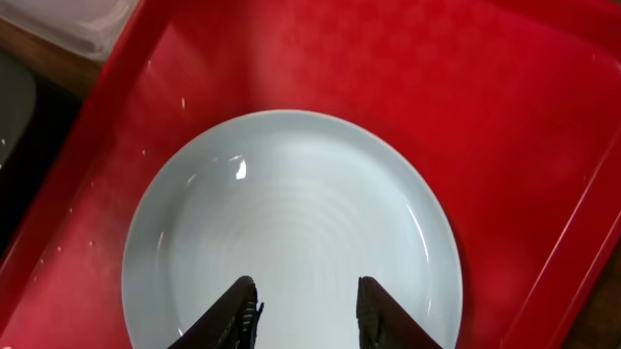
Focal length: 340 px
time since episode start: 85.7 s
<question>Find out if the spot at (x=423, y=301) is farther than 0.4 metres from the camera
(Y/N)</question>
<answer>N</answer>
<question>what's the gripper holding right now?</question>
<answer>nothing that i can see</answer>
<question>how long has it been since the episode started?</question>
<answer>85.7 seconds</answer>
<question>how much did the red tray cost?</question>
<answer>i can't tell the tray's price from a photo.</answer>
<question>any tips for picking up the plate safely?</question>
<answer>grip it gently by the rim</answer>
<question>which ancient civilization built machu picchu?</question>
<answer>machu picchu was built by the inca.</answer>
